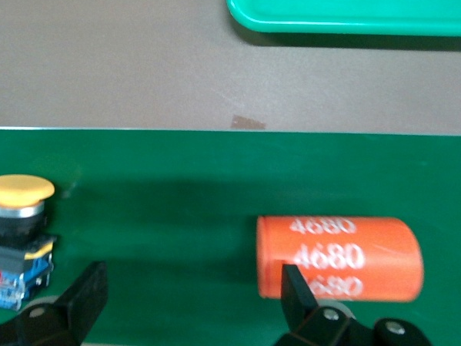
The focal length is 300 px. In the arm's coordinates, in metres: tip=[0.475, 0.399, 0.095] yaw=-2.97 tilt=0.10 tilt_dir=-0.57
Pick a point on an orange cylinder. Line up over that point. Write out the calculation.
Orange cylinder: pixel (357, 259)
Where the gripper would land: (203, 251)
Error right in the image: about 0.085 m
Error up in the image: about 0.009 m, after correcting for the viewing angle (in raw pixels, the point is below the landing spot)
Image right, in the arm's axes = (cos(yaw), sin(yaw)) = (cos(-2.97), sin(-2.97)) = (-0.985, -0.171)
Image up, in the arm's axes = (-sin(yaw), cos(yaw)) = (0.171, -0.985)
Move = error right * image right + error up * image up = 0.085 * (-0.985, -0.171) + 0.009 * (0.171, -0.985) = (-0.082, -0.023) m
Goal = tip + move = (0.475, 0.399) + (-0.082, -0.023) = (0.393, 0.376) m
Distance to move = sqrt((-0.082)^2 + (-0.023)^2) = 0.085 m
Lined up before moving (within 0.02 m)? 0.085 >= 0.02, so no
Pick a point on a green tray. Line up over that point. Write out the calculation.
Green tray: pixel (352, 5)
Where the gripper would land: (203, 251)
Error right in the image: about 0.118 m
Error up in the image: about 0.184 m
Image right, in the arm's axes = (cos(yaw), sin(yaw)) = (cos(-2.97), sin(-2.97)) = (-0.985, -0.171)
Image up, in the arm's axes = (-sin(yaw), cos(yaw)) = (0.171, -0.985)
Move = error right * image right + error up * image up = 0.118 * (-0.985, -0.171) + 0.184 * (0.171, -0.985) = (-0.085, -0.201) m
Goal = tip + move = (0.475, 0.399) + (-0.085, -0.201) = (0.390, 0.198) m
Distance to move = sqrt((-0.085)^2 + (-0.201)^2) = 0.218 m
Lined up before moving (within 0.02 m)? 0.218 >= 0.02, so no
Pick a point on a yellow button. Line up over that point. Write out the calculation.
Yellow button: pixel (15, 191)
Where the gripper would land: (203, 251)
Error right in the image: about -0.112 m
Error up in the image: about 0.043 m
Image right, in the arm's axes = (cos(yaw), sin(yaw)) = (cos(-2.97), sin(-2.97)) = (-0.985, -0.171)
Image up, in the arm's axes = (-sin(yaw), cos(yaw)) = (0.171, -0.985)
Move = error right * image right + error up * image up = -0.112 * (-0.985, -0.171) + 0.043 * (0.171, -0.985) = (0.118, -0.023) m
Goal = tip + move = (0.475, 0.399) + (0.118, -0.023) = (0.593, 0.376) m
Distance to move = sqrt(0.118^2 + (-0.023)^2) = 0.120 m
Lined up before moving (within 0.02 m)? 0.120 >= 0.02, so no
